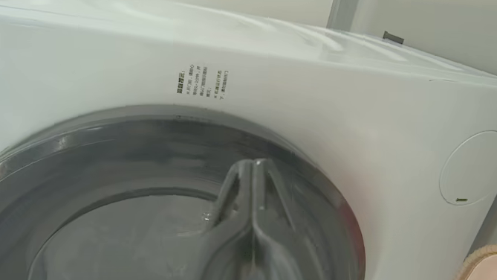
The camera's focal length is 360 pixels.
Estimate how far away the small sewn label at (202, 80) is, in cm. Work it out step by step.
True size: about 4.9 cm
Endpoints: (177, 77), (227, 83)
Size in pixels = sqrt((227 - 177)^2 + (83 - 77)^2) = 50 px
Depth = focal length * true size / size in pixels = 360 * 4.9 / 50 = 35.3 cm
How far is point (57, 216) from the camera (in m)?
0.379
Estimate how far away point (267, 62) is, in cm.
36.3
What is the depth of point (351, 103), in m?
0.401
